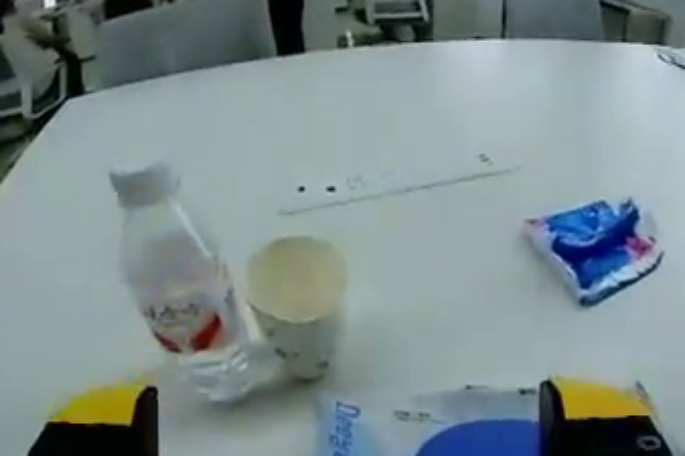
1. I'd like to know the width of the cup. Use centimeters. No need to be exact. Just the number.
5
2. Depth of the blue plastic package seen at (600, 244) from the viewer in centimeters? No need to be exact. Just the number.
35
